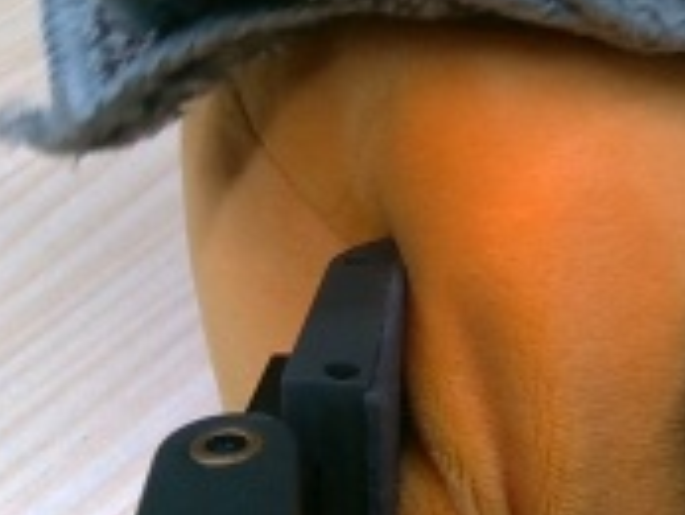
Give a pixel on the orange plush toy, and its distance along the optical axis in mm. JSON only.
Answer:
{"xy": [584, 370], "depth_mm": 84}

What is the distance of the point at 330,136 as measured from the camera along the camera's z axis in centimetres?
10.8

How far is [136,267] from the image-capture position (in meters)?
0.217

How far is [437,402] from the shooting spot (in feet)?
0.296

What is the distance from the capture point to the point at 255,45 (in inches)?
3.96

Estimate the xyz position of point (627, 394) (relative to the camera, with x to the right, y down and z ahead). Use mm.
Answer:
(29, 14, 85)

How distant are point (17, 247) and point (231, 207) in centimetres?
12.0

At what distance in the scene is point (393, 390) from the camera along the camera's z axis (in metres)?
0.082

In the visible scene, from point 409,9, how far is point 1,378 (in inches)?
5.93

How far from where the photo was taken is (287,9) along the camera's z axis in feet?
0.302

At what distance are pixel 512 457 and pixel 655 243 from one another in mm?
27

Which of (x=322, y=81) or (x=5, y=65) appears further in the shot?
(x=5, y=65)

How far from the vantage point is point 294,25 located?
102mm

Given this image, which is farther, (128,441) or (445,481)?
(128,441)

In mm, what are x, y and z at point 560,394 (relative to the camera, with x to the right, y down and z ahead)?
(22, 14, 85)

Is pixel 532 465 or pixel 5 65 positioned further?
pixel 5 65

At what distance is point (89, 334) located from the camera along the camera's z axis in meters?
0.207

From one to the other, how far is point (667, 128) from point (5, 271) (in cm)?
17.9
